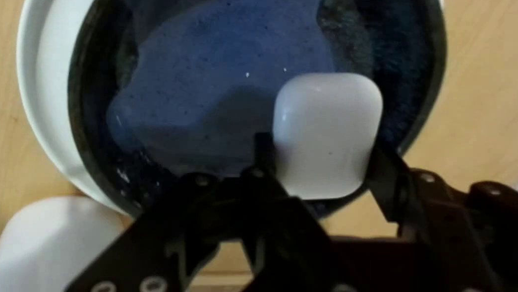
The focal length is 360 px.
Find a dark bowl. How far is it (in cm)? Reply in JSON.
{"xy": [196, 37], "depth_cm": 19.6}
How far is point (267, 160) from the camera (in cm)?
13.8
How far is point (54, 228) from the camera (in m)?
0.235
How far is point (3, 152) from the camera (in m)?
0.234
